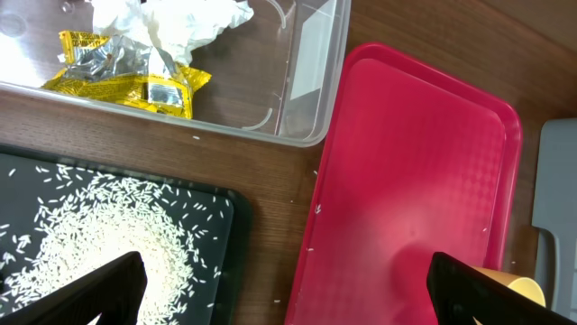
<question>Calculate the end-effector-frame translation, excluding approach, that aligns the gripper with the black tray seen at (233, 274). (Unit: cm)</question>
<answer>left by 5.5, then down by 15.4</answer>
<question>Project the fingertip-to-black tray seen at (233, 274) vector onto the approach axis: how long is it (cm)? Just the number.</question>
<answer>14.0</answer>
